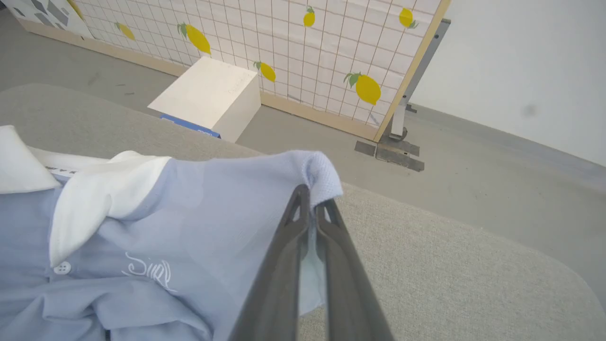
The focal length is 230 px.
- Find which of pixel (66, 145) and the white box at (209, 95) lies farther from the camera.
A) pixel (66, 145)
B) the white box at (209, 95)
- B
- Pixel (168, 186) from the white box at (209, 95), distance?
A) 413 mm
B) 622 mm
- B
- So how far away from us is pixel (141, 58) in this picture?
A) 942 mm
B) 538 mm
- A
- What's the distance to pixel (57, 40) from the camera position?
A) 2182 mm
B) 1522 mm
C) 1062 mm
- C
- Which is farther away in this picture, pixel (411, 90) or pixel (93, 327)?
A) pixel (411, 90)
B) pixel (93, 327)
- A
- Give an estimate of the distance between pixel (411, 90) and pixel (66, 145).
A) 411 mm
B) 904 mm
C) 610 mm
- B
- Who is nearer to the camera, pixel (312, 107) or pixel (168, 186)?
A) pixel (168, 186)
B) pixel (312, 107)
- A
